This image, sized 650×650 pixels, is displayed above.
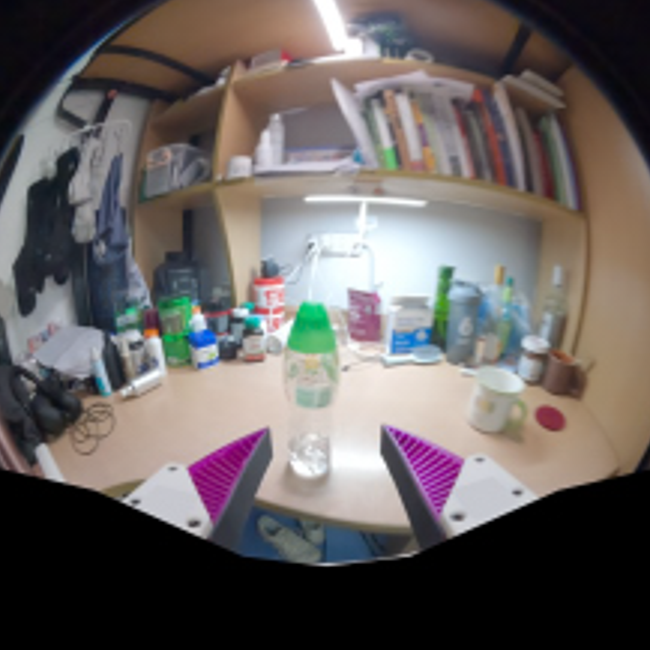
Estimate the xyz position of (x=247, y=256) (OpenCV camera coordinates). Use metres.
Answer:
(-0.244, -0.216, 0.777)

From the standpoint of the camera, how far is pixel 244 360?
65.1 cm

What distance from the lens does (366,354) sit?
0.687m

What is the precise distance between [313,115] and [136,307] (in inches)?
34.46

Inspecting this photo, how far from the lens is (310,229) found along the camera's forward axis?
89.1 cm

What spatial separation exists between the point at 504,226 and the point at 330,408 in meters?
0.915

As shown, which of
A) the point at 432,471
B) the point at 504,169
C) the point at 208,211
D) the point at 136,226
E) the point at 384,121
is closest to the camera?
the point at 432,471

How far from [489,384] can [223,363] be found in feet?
2.009

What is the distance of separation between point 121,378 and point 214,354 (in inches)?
9.93

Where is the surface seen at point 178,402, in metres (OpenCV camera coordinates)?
(-0.293, 0.154, 0.447)

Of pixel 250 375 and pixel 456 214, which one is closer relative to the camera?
pixel 250 375

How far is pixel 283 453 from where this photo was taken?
35.1cm

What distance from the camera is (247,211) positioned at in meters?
0.728

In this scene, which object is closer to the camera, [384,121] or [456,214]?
[384,121]

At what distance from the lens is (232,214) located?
658 millimetres

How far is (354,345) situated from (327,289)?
295mm

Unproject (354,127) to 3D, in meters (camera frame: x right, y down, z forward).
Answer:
(0.068, -0.458, 0.475)

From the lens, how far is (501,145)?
38.5cm

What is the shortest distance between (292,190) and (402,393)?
1.983ft

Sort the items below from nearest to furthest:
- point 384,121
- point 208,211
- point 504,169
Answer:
point 504,169
point 384,121
point 208,211

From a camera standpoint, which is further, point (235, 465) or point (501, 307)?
point (501, 307)

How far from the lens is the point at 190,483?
0.080 meters

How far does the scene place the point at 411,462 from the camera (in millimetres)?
105
